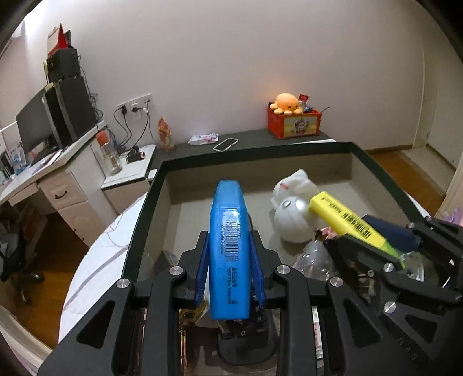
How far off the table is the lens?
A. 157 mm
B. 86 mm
A

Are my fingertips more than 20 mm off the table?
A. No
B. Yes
B

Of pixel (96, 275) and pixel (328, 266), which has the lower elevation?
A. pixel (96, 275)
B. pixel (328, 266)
A

